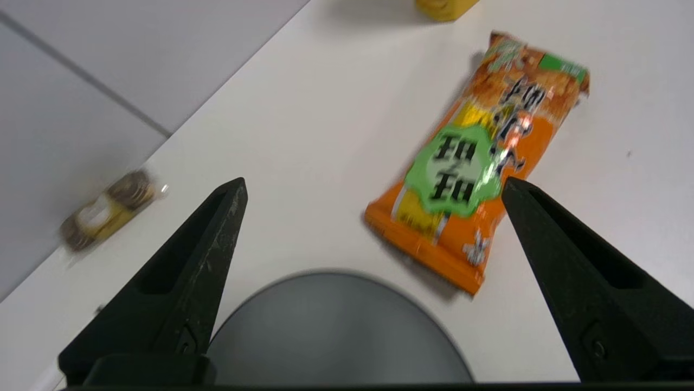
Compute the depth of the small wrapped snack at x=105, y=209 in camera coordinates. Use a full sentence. The estimated depth of the small wrapped snack at x=105, y=209 from the camera is 38.7 centimetres.
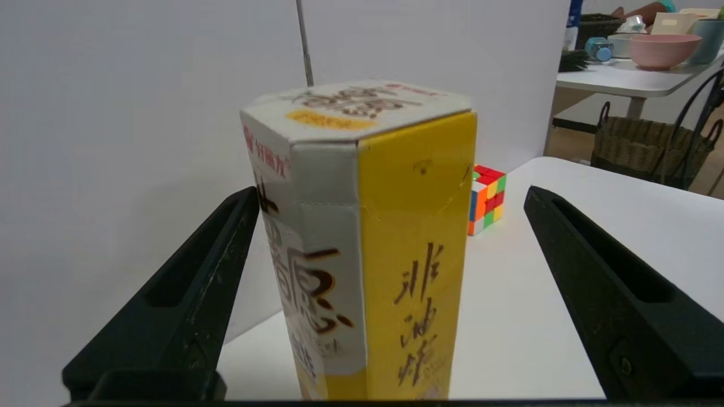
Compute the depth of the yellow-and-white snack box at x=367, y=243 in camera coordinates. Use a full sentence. The estimated depth of the yellow-and-white snack box at x=367, y=243 from the camera is 9.3 centimetres.
